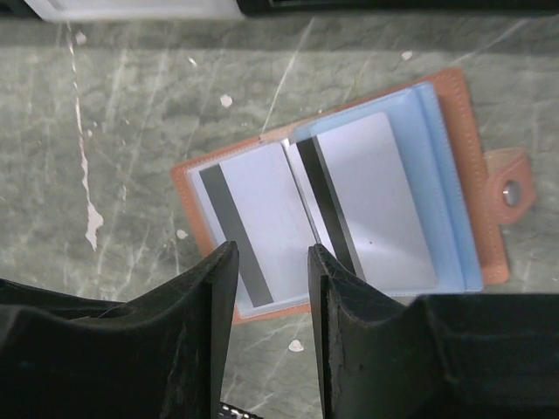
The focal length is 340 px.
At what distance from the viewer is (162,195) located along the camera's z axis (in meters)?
0.230

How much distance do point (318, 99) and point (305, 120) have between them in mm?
12

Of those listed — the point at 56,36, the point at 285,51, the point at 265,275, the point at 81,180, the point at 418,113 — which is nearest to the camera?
the point at 418,113

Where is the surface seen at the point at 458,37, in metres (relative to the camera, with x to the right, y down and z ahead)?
(0.075, -0.074, 0.149)

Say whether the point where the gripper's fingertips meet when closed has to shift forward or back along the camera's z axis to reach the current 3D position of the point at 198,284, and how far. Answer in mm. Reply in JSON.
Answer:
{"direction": "back", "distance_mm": 55}

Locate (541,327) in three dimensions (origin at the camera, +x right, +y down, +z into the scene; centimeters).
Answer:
(2.4, 1.1, 3.2)

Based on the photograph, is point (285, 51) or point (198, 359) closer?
point (198, 359)

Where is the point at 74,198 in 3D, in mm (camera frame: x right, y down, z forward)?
(-162, -7, 261)

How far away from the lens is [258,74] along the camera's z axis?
0.606 feet

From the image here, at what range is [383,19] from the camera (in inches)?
6.17

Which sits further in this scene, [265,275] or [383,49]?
[265,275]

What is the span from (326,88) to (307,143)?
0.030 meters

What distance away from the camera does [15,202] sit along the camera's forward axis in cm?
28.9

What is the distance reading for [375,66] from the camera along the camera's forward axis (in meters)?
0.164

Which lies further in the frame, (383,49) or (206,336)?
(383,49)

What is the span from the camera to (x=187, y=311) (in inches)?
2.99

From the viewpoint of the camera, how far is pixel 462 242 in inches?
6.42

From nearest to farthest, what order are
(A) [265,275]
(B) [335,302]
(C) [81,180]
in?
(B) [335,302] → (A) [265,275] → (C) [81,180]

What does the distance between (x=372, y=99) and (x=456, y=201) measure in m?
0.063

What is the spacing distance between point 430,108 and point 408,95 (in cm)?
1.1

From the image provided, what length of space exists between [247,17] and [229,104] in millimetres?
54

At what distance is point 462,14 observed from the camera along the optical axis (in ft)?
0.478

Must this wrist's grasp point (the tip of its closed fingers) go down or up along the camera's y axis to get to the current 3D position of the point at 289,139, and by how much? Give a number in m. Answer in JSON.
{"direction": "up", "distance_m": 0.053}

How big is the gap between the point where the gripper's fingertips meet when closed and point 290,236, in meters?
0.041

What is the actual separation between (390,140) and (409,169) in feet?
0.053

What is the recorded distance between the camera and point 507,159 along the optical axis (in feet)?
0.503

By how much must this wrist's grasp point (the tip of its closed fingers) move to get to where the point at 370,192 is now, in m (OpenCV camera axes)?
(0.045, -0.024, 0.019)
